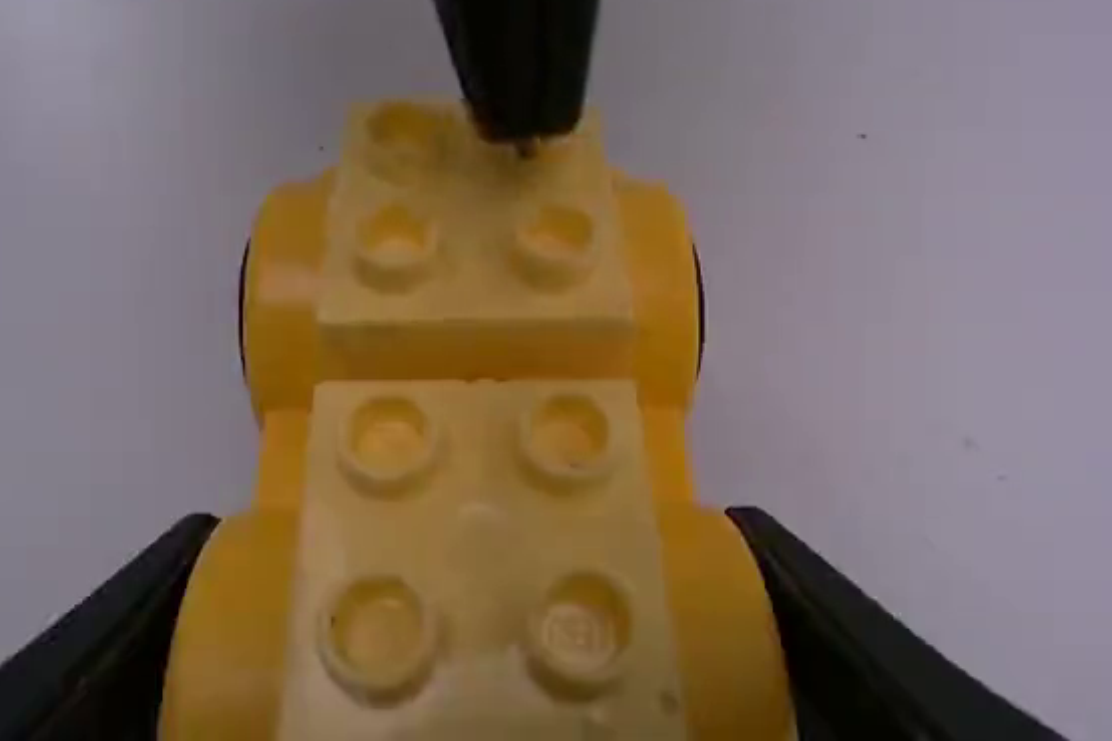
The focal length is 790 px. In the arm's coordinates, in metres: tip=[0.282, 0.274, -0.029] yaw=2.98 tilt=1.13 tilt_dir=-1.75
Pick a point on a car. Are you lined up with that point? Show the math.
Car: at (480, 553)
Where the gripper would land if lowered vertically: (483, 557)
Offset right in the image ≈ -0.001 m
Offset up in the image ≈ -0.008 m
Image right, in the arm's axes = (cos(yaw), sin(yaw)) = (cos(2.98), sin(2.98)) = (-0.987, 0.161)
Image up, in the arm's axes = (-sin(yaw), cos(yaw)) = (-0.161, -0.987)
Move = offset right × image right + offset up × image up = -0.001 × (-0.987, 0.161) + (-0.008) × (-0.161, -0.987) = (0.002, 0.008) m
Target = tip + move = (0.282, 0.274) + (0.002, 0.008) = (0.284, 0.282) m
Length of the move = √(0.002² + 0.008²) = 0.008 m
Lined up (within 0.02 m)? 0.008 < 0.02, so yes
